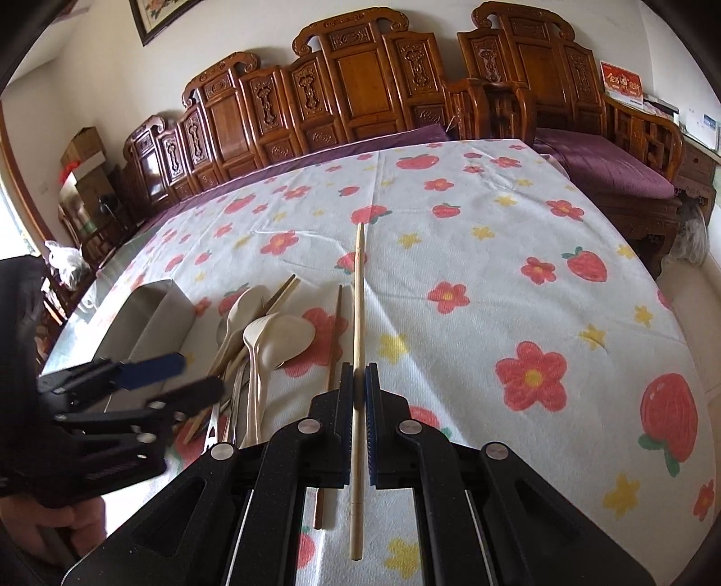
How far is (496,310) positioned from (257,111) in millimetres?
1384

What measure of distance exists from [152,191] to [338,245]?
73.04 inches

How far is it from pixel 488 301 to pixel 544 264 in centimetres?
7.8

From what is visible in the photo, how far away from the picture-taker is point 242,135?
111.6 centimetres

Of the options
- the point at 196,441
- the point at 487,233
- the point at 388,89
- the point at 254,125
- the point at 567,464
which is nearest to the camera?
the point at 567,464

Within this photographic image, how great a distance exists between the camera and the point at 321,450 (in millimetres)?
73

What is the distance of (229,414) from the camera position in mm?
199

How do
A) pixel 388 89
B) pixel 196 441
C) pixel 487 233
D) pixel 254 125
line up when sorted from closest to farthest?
pixel 196 441, pixel 487 233, pixel 388 89, pixel 254 125

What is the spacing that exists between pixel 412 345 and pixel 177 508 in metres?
0.18

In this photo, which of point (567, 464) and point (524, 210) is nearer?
point (567, 464)

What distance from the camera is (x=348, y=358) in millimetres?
212

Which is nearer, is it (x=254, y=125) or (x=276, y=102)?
(x=276, y=102)

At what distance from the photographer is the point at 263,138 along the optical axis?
1114 millimetres

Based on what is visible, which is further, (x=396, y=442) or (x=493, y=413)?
(x=493, y=413)

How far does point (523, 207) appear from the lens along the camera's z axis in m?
0.29

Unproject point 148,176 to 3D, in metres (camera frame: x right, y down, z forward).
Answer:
(-1.401, -0.849, 1.307)

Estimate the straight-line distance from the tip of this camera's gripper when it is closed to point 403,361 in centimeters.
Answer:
7.6

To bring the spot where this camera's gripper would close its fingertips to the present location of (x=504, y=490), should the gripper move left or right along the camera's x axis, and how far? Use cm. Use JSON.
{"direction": "right", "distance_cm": 3.4}

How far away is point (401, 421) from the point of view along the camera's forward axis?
8.3 centimetres

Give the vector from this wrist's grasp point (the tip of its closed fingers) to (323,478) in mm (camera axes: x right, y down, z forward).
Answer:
(-11, 11, -64)

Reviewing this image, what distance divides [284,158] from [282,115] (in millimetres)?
224

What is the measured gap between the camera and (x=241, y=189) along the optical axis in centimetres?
62.6

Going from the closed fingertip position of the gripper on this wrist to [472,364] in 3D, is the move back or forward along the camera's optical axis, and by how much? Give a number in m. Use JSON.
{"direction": "forward", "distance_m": 0.052}

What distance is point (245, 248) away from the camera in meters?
0.39

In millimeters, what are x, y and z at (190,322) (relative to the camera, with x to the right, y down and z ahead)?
(-204, 21, 292)

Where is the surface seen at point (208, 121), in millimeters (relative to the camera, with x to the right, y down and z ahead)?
(-800, -975, 1077)

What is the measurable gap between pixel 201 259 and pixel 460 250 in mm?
397
